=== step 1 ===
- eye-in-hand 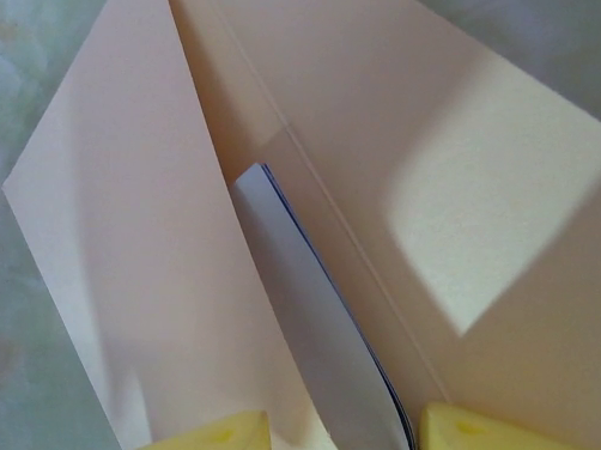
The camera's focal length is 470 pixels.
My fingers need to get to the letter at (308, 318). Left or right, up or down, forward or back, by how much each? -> Move the gripper 0.7 centimeters to the left, 1.6 centimeters up and 1.6 centimeters forward.
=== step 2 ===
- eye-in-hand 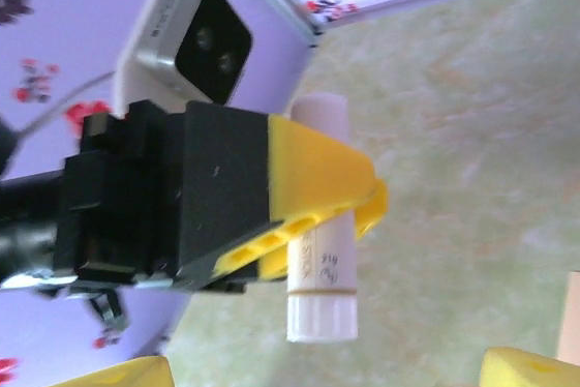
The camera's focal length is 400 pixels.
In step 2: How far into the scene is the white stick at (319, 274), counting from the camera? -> It's about 13.7 centimeters away.
